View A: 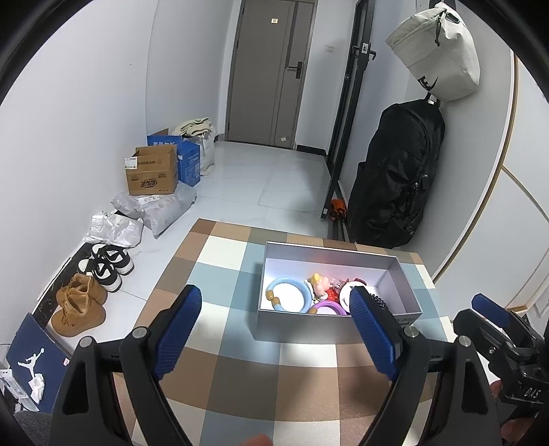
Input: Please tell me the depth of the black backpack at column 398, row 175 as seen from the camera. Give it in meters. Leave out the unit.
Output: 0.431
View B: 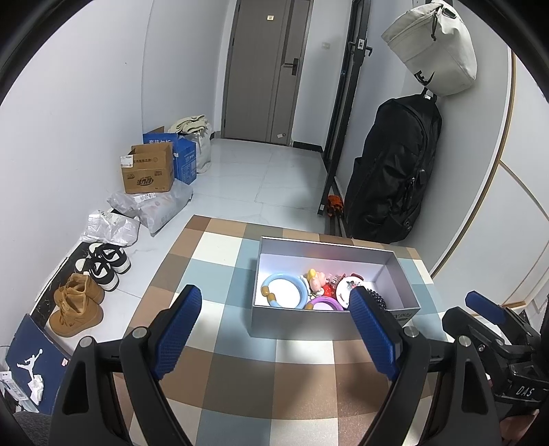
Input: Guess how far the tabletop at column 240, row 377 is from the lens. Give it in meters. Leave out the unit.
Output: 0.168
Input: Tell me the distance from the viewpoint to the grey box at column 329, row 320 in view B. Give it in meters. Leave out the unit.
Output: 0.182
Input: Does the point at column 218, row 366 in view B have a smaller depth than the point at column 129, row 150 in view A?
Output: yes
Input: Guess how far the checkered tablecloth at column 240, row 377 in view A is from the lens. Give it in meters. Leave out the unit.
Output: 0.171
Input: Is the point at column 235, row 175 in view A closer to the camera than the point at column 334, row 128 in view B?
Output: yes
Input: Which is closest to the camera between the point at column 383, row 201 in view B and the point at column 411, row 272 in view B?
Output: point at column 411, row 272 in view B
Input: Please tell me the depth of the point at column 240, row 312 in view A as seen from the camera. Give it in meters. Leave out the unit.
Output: 0.235
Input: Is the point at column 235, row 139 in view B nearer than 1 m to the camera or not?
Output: no
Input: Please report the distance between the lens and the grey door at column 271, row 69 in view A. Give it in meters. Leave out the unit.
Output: 1.803
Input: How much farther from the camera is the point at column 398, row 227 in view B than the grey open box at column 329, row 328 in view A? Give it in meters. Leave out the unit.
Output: 0.285
